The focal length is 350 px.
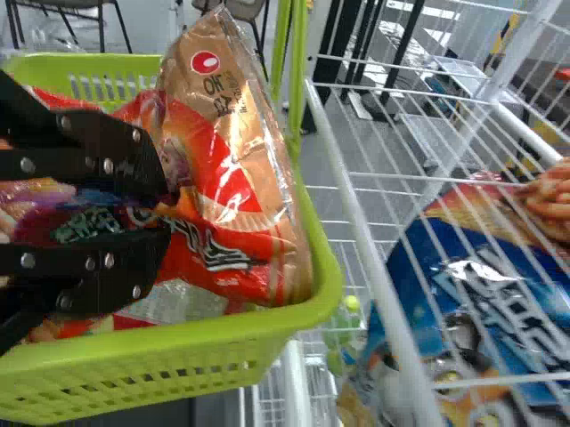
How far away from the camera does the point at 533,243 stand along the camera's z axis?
10.55 inches

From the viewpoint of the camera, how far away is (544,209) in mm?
250

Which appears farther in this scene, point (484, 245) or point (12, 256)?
point (484, 245)

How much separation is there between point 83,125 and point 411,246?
28.9 cm

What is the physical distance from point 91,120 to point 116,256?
5.1 centimetres

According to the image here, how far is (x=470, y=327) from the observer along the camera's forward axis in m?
0.292

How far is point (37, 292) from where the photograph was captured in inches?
4.49

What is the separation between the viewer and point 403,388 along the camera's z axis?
0.324 m

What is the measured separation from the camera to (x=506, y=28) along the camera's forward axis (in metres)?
2.016

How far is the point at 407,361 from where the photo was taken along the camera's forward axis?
0.555 ft

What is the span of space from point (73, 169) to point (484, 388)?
33.2cm

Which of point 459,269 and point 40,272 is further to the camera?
point 459,269

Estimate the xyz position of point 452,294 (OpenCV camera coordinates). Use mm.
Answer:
(141, 72, 301)

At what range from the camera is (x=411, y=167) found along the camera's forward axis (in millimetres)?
2103

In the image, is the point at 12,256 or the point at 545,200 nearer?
the point at 12,256

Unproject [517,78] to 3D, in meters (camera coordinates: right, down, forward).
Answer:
(0.798, -0.467, 1.217)

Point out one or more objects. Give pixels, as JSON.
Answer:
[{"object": "red-and-tan snack bag", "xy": [227, 170]}, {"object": "green basket", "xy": [170, 357]}]

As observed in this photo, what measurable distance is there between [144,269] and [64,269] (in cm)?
3.7
